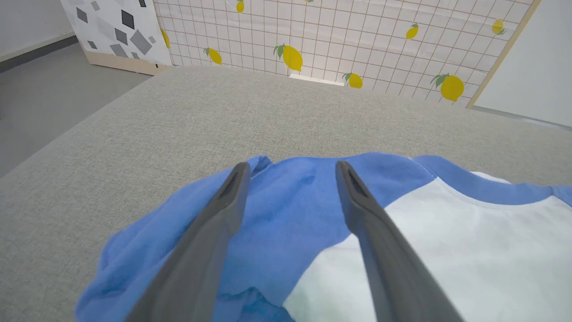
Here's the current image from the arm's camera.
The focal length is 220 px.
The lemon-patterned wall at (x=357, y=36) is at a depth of 733 mm.
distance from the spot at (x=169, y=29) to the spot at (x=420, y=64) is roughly 975 mm
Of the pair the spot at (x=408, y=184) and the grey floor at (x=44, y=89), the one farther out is the grey floor at (x=44, y=89).
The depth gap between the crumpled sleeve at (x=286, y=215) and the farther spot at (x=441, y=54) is 536 mm.
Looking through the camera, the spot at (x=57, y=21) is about 1222 mm away.
